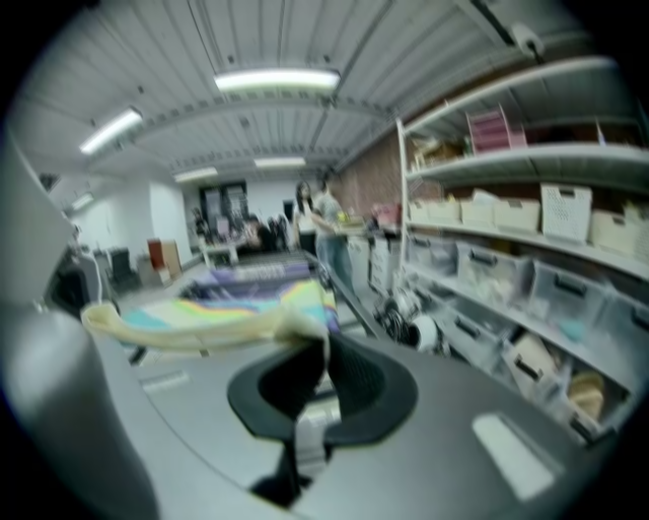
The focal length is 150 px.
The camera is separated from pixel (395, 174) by 2.1 meters.
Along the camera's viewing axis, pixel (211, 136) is 2.1 meters out.
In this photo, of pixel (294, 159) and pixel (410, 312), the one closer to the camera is pixel (410, 312).
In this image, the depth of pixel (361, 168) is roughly 3.1 meters.
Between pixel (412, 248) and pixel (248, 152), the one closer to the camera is pixel (412, 248).
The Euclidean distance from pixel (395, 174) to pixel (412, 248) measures 1.5 meters.
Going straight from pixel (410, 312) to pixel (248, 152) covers 4.5 meters.
